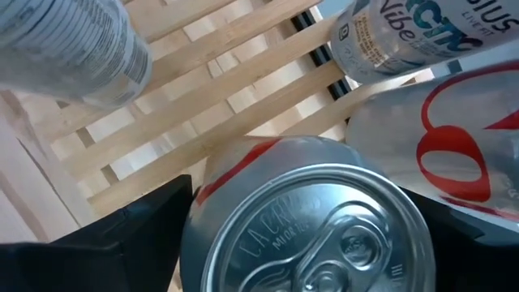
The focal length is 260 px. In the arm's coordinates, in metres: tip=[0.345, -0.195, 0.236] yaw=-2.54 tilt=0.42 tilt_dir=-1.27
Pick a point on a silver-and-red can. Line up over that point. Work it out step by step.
Silver-and-red can: at (312, 231)
Going straight down, the gripper lands at: (283, 188)
Error right in the image ≈ -0.003 m
Error up in the image ≈ -0.004 m
Image right, in the arm's axes = (cos(yaw), sin(yaw)) = (cos(-2.54), sin(-2.54)) = (-0.824, -0.566)
Image up, in the arm's axes = (-sin(yaw), cos(yaw)) = (0.566, -0.824)
Move = error right × image right + error up × image up = -0.003 × (-0.824, -0.566) + (-0.004) × (0.566, -0.824) = (0.000, 0.005) m
Goal = tip + move = (0.345, -0.195) + (0.000, 0.005) = (0.345, -0.190) m
Length of the move = √(0.000² + 0.005²) = 0.005 m
Lined up before the move (within 0.02 m)? 0.005 < 0.02, so yes
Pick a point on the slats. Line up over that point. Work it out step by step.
Slats: at (203, 105)
Going straight down, the gripper lands at: (283, 188)
Error right in the image ≈ -0.038 m
Error up in the image ≈ 0.045 m
Image right, in the arm's axes = (cos(yaw), sin(yaw)) = (cos(-2.54), sin(-2.54)) = (-0.824, -0.566)
Image up, in the arm's axes = (-sin(yaw), cos(yaw)) = (0.566, -0.824)
Move = error right × image right + error up × image up = -0.038 × (-0.824, -0.566) + 0.045 × (0.566, -0.824) = (0.057, -0.016) m
Goal = tip + move = (0.345, -0.195) + (0.057, -0.016) = (0.402, -0.211) m
Length of the move = √(0.057² + (-0.016)²) = 0.059 m
Lined up before the move (within 0.02 m)? 0.059 ≥ 0.02, so no
